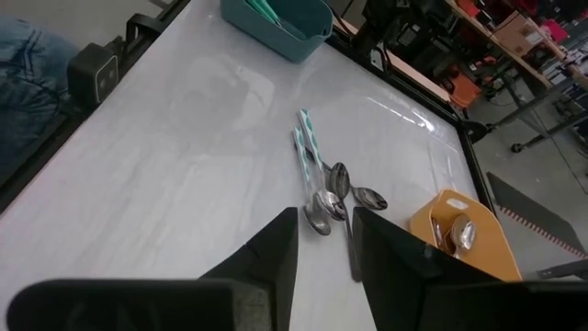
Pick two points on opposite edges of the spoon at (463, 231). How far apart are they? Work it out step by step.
True span: about 5.9 cm
Opposite edges: (463, 215), (463, 250)
Span in pixels = 250 - 215 = 35 px
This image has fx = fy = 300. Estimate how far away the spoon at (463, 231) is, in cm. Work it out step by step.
Distance from the camera = focal length * true span / span in pixels = 300 * 5.9 / 35 = 50.6 cm
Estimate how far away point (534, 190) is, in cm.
335.4
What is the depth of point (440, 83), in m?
3.101
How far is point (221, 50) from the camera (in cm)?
48.2
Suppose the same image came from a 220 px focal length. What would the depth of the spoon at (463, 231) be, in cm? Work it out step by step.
Distance from the camera = focal length * true span / span in pixels = 220 * 5.9 / 35 = 37.1 cm
